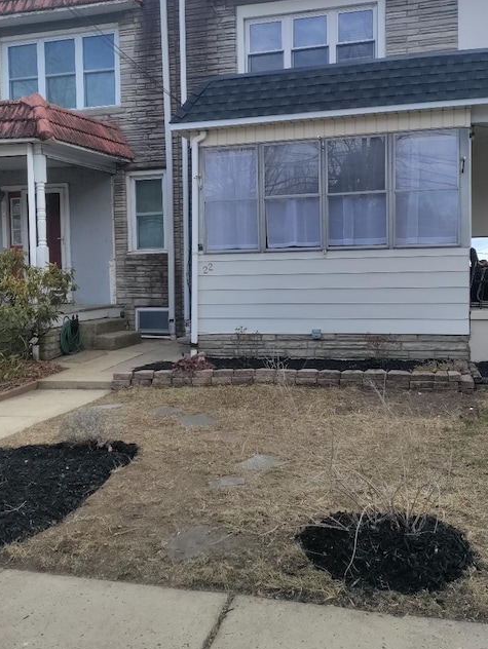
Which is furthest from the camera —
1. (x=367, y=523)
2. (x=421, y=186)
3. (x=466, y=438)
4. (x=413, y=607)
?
(x=421, y=186)

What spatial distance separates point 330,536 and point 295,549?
0.69ft

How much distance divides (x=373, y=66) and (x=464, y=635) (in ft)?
24.7

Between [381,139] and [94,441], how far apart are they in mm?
5351

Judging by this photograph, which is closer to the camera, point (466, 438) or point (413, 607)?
point (413, 607)

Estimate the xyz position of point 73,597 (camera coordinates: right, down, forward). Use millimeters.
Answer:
(-821, 1311, 3117)

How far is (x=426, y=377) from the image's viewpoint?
7.29 metres

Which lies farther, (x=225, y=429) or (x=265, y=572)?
(x=225, y=429)

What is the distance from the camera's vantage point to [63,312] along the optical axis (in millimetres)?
10253

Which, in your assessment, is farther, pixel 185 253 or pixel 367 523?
pixel 185 253

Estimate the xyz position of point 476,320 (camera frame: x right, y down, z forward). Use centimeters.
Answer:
(301, -5, 830)

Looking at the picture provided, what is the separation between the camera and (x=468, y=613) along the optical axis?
2.85 m

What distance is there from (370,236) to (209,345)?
8.77 ft

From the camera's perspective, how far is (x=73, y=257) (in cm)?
1268

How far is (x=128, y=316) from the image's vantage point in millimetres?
12282

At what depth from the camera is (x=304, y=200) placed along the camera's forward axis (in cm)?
860

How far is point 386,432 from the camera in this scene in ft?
18.1

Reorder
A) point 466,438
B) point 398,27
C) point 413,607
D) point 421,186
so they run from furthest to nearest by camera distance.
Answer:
1. point 398,27
2. point 421,186
3. point 466,438
4. point 413,607

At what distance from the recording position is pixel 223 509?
13.1 feet

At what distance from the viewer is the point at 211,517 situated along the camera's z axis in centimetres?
389

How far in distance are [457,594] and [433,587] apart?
11cm

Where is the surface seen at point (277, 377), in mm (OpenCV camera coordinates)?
(399, 622, 7565)

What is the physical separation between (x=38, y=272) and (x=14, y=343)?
108 cm
